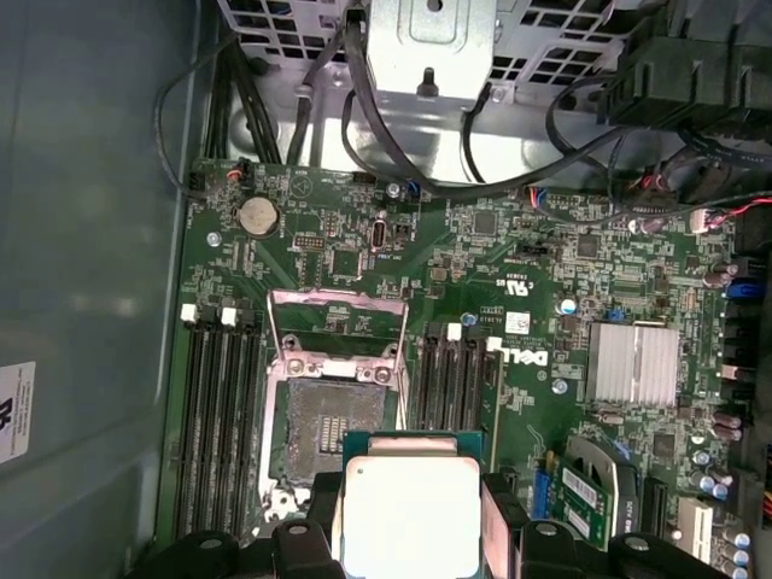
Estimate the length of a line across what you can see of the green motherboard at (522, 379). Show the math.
Actual size ≈ 29.9 cm
Opposite edges: (173, 351), (718, 396)
Apparent size = √((718 - 173)² + (396 - 351)²) = 547 px
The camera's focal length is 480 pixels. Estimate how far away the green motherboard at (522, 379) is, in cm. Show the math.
Distance from the camera = focal length · actual size / apparent size = 480 · 29.9 / 547 = 26.2 cm
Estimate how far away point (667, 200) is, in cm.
26.1
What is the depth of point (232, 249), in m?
0.259
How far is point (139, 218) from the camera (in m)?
0.215
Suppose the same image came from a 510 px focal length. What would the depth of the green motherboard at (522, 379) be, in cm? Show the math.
Distance from the camera = focal length · actual size / apparent size = 510 · 29.9 / 547 = 27.9 cm
